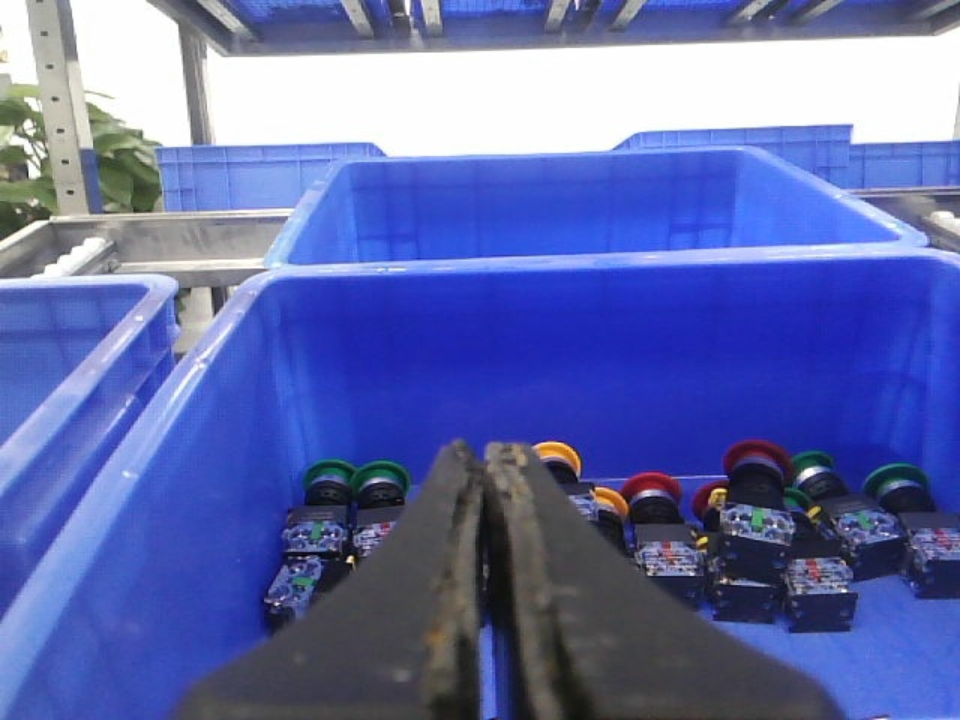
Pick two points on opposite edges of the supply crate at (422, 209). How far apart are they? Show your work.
Actual span ≈ 43.7 cm
Opposite edges: (294, 214), (846, 194)
Apparent span = √((846 - 294)² + (214 - 194)²) = 552 px
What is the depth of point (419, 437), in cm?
48.9
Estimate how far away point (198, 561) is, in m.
0.31
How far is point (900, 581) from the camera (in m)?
0.42
